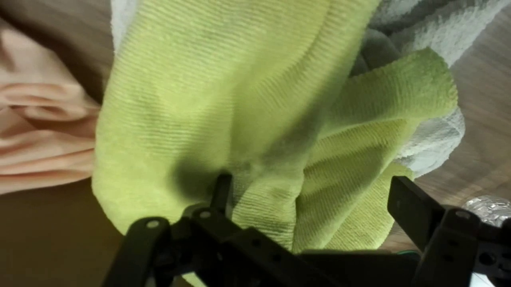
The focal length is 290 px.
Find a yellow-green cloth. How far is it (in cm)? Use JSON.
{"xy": [234, 100], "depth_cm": 12.7}
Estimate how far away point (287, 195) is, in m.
0.152
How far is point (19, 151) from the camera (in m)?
0.149
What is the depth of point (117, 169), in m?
0.138
